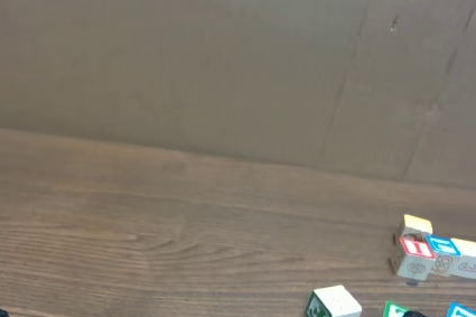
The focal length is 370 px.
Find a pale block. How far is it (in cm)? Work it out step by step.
Location: (334, 309)
Endpoints: (307, 316), (360, 305)
Apparent span = sqrt((360 - 307)**2 + (316 - 305)**2) = 54 px
Real span ~ 4.5 cm
Distance = focal length * real span / apparent span = 370 * 4.5 / 54 = 30.8 cm
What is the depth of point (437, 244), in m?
0.396
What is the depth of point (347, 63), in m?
0.532
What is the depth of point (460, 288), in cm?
38.3
